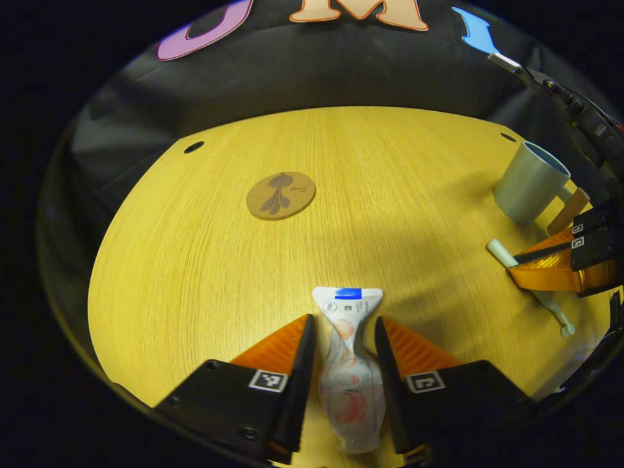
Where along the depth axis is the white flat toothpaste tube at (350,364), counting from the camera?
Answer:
108 millimetres
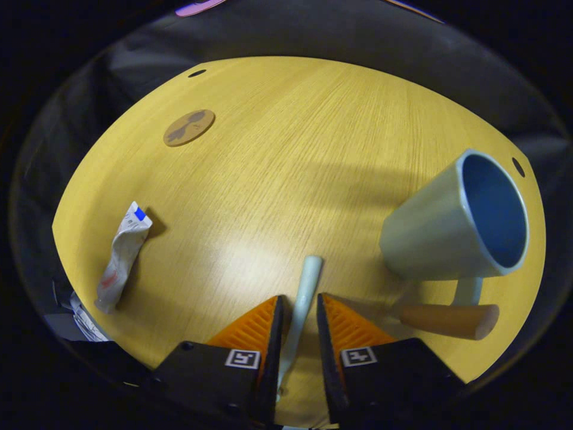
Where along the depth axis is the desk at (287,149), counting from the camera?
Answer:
197 millimetres
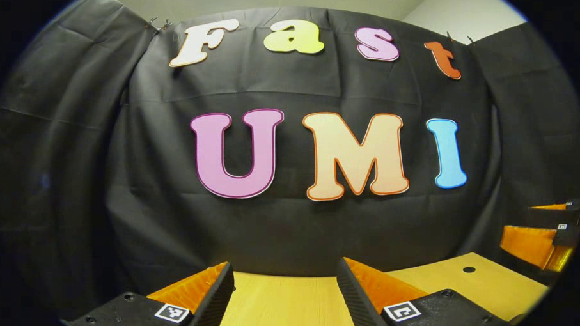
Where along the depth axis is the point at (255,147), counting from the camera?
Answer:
635 millimetres
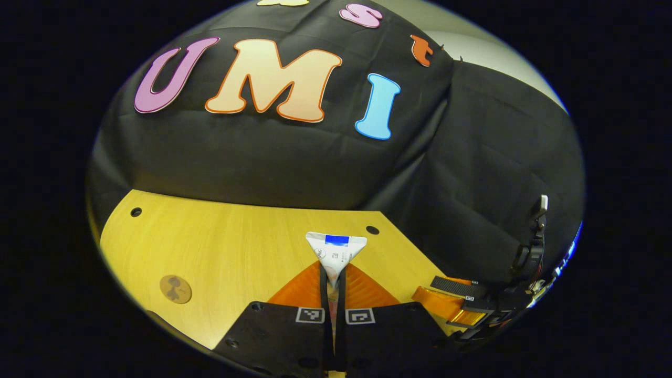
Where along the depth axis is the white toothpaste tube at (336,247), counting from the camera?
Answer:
132 millimetres
